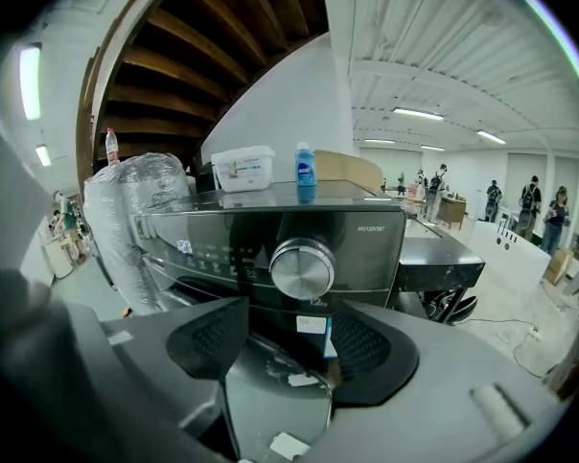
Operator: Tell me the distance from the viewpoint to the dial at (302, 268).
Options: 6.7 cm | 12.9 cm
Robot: 12.9 cm
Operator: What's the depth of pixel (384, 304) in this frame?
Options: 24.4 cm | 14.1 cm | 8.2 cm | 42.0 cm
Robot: 14.1 cm
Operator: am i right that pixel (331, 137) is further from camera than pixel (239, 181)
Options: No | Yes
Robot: Yes
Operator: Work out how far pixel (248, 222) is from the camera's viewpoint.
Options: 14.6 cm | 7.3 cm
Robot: 14.6 cm
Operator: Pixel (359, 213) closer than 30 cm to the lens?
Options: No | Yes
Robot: Yes
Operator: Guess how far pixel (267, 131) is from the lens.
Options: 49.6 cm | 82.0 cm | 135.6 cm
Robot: 135.6 cm
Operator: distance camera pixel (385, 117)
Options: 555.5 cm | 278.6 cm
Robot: 278.6 cm
